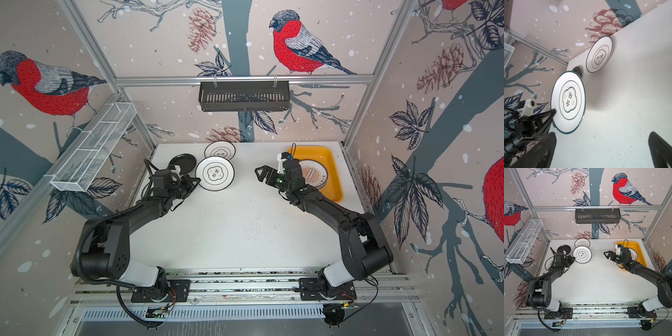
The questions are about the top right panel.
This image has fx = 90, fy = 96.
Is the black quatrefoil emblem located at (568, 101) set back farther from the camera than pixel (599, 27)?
no
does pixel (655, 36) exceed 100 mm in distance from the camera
yes
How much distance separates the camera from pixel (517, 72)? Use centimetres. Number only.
66.2
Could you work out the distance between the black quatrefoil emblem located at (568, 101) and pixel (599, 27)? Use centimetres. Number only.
35.3
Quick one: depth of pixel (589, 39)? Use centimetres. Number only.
53.4
